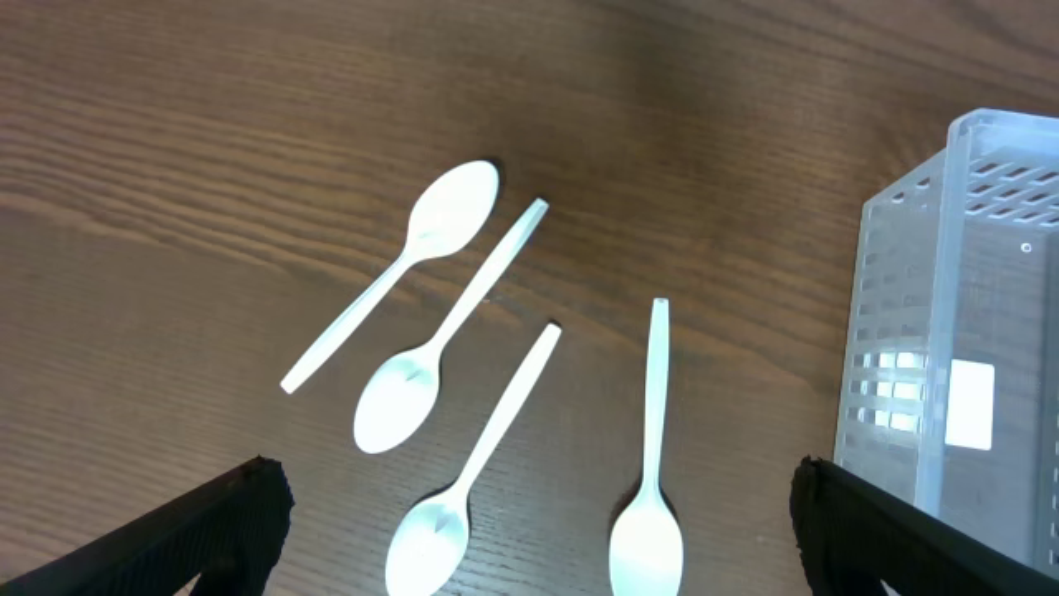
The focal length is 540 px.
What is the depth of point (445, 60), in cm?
31.8
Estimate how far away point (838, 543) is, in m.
0.080
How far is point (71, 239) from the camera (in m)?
0.312
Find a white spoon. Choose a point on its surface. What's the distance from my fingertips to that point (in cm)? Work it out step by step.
Where the fingertips would meet: at (527, 489), depth ≈ 9.5 cm
White spoon: at (399, 396), depth ≈ 29.4 cm
Ahead = object depth − fingertip depth = 29.4 − 9.5 = 19.9 cm
Right of the fingertips ≈ -7.2 cm
Down from the fingertips ≈ 1.9 cm
Straight-line distance = √(ahead² + right² + down²) = √(19.9² + (-7.2)² + 1.9²) = 21.2 cm
